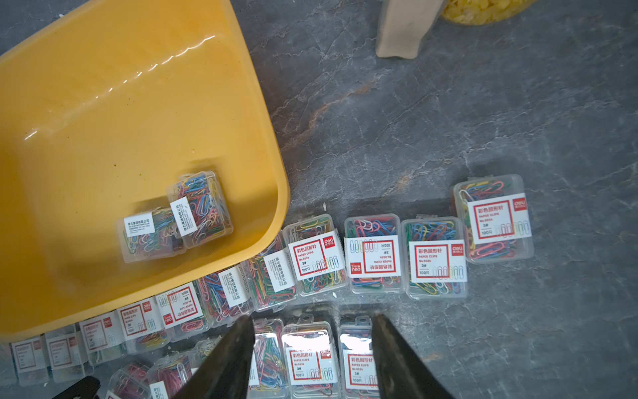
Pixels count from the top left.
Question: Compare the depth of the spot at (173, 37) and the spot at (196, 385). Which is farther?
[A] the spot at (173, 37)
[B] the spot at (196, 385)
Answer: [A] the spot at (173, 37)

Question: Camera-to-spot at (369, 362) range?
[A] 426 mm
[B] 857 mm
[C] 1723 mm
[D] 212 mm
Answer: [D] 212 mm

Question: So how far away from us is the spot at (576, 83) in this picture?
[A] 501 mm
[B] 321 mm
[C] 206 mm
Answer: [C] 206 mm

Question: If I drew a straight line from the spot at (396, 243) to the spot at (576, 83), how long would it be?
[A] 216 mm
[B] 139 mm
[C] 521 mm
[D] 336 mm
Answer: [A] 216 mm

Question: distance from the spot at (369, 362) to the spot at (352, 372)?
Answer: 18 mm

